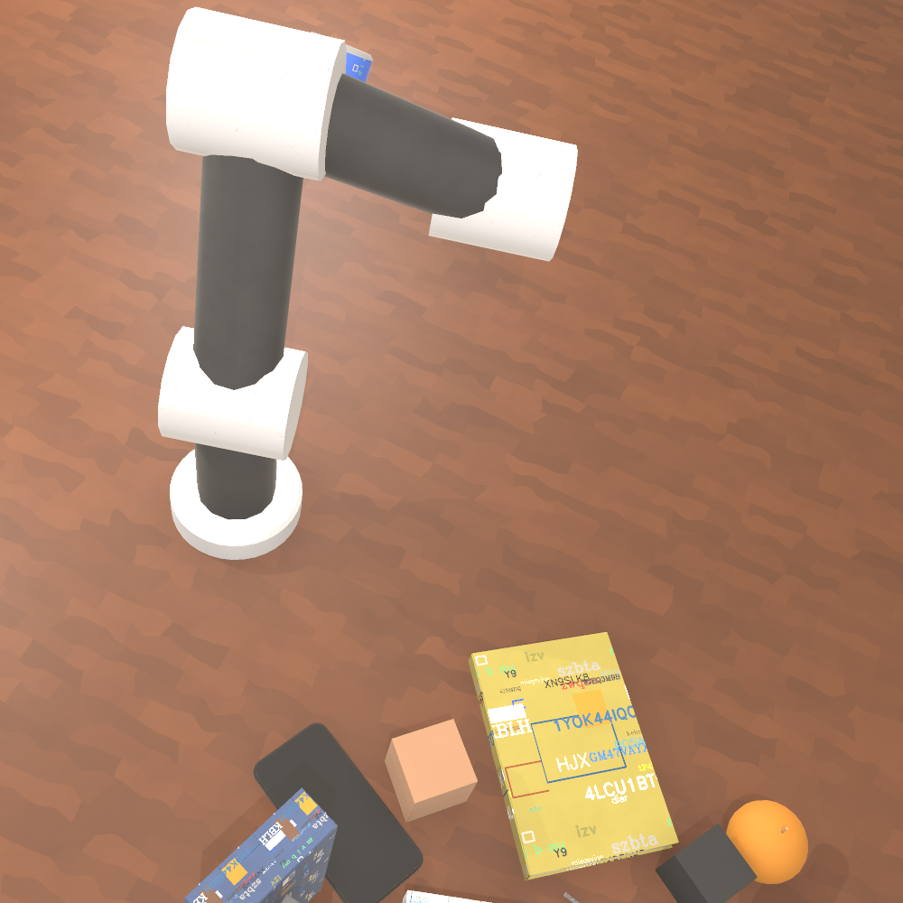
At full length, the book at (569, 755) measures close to 205 mm.
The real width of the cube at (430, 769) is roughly 71 mm.
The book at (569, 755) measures 142 mm across.
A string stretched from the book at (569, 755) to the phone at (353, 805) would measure 199 mm.
